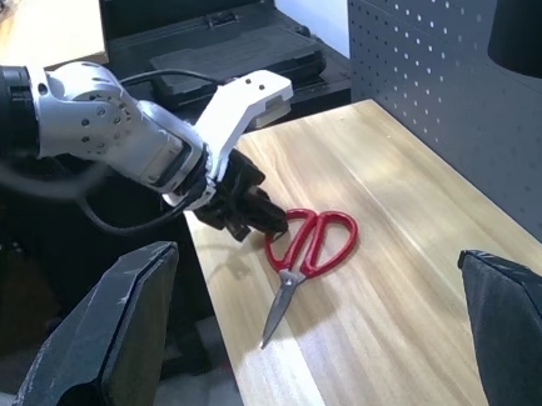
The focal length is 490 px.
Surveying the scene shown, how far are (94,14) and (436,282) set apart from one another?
2.216 ft

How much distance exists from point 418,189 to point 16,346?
1.10m

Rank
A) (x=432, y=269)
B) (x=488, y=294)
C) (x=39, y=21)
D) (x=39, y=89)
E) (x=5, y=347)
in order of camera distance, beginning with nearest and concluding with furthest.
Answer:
1. (x=488, y=294)
2. (x=39, y=89)
3. (x=432, y=269)
4. (x=39, y=21)
5. (x=5, y=347)

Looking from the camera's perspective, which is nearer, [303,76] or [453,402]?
[453,402]

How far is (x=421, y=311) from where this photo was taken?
0.39m

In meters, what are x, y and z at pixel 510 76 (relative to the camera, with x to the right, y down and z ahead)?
(0.200, -0.105, 0.415)

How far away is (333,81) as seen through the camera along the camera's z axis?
1003 millimetres

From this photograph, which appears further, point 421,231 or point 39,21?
point 39,21

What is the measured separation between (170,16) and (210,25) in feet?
0.50

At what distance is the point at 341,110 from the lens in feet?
2.22

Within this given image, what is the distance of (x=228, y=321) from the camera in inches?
15.96

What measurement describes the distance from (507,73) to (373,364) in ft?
0.87

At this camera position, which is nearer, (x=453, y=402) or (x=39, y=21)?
(x=453, y=402)

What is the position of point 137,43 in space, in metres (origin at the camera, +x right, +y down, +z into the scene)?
(-0.370, -0.442, 1.402)

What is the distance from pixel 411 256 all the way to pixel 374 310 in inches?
2.82

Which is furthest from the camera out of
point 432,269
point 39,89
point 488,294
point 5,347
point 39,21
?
point 5,347

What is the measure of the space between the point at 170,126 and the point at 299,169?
0.23 meters

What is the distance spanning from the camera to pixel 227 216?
432mm

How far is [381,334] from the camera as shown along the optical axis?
37.6 centimetres

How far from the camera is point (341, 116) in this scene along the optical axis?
66.4cm

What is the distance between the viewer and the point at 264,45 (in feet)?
3.49

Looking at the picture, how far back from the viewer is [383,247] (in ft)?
1.49

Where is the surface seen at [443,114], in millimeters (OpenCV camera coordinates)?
(184, -94, 529)
